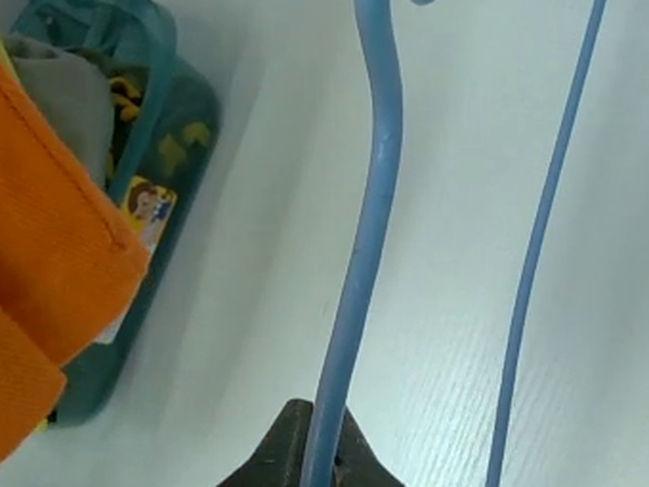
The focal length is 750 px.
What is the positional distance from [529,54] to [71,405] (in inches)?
16.15

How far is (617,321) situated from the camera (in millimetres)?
358

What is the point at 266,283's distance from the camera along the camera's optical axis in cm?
51.3

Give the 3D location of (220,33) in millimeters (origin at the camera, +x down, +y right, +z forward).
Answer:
(-167, -83, 618)

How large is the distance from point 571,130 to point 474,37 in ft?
0.311

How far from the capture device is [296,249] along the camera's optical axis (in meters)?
0.503

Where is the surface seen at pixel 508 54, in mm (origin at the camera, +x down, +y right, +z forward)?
(-108, 106, 439)

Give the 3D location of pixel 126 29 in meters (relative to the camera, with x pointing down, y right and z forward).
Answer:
(-0.167, -0.155, 0.606)

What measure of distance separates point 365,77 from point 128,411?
30.6 cm

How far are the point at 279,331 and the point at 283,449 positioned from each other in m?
0.384

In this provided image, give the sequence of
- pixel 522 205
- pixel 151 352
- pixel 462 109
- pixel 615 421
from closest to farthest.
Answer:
pixel 615 421 < pixel 522 205 < pixel 462 109 < pixel 151 352

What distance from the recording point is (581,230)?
1.254 feet

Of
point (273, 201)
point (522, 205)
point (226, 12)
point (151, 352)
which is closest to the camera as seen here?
point (522, 205)

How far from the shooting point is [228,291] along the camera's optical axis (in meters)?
0.535

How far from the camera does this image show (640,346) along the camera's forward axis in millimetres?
348

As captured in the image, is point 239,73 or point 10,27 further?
point 10,27

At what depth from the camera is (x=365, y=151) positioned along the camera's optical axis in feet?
1.600

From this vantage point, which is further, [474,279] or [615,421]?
[474,279]

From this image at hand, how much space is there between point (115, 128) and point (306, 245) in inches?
7.07

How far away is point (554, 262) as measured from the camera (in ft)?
1.267

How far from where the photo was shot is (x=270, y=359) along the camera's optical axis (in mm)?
492

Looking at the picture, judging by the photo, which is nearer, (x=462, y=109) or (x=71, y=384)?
(x=462, y=109)

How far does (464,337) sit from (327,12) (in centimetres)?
26.6
